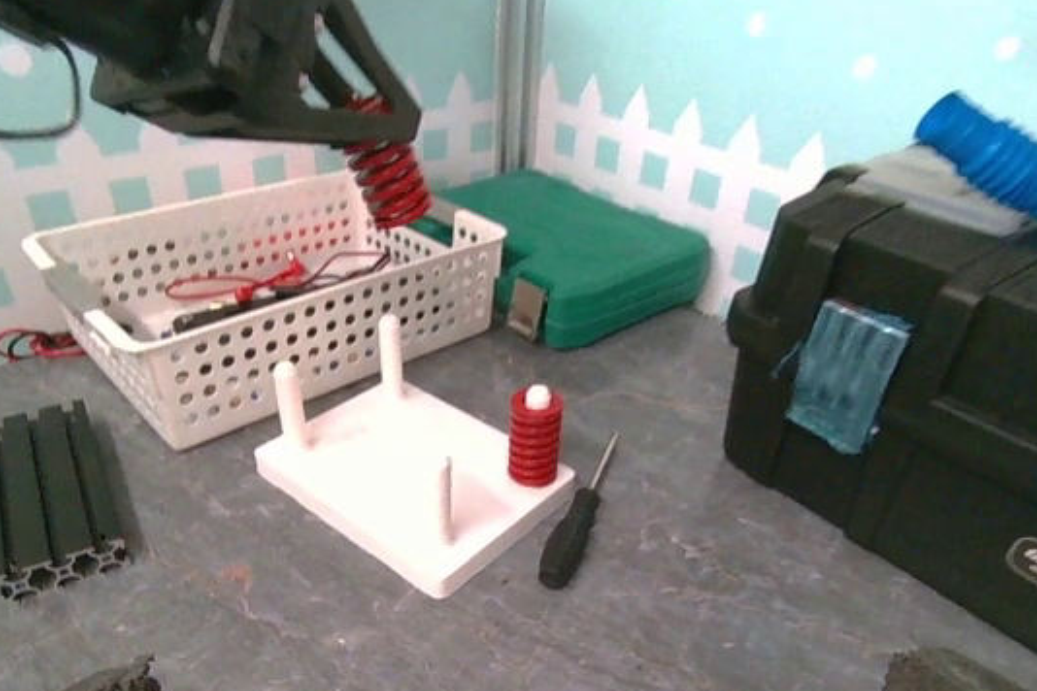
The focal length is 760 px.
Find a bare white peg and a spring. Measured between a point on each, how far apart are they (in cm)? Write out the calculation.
Bare white peg: pixel (288, 387), depth: about 42.8 cm
Spring: pixel (536, 410), depth: about 40.9 cm
Offset in the image plane: about 14.1 cm
Depth offset = 42.8 - 40.9 = 1.9 cm
Total distance = sqrt(offset in the image plane^2 + depth offset^2) = sqrt(14.1^2 + 1.9^2) = 14.2 cm
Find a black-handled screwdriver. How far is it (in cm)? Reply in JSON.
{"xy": [568, 542], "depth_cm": 40.6}
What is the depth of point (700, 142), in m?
0.638
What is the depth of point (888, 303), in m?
0.353
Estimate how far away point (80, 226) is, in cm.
55.6
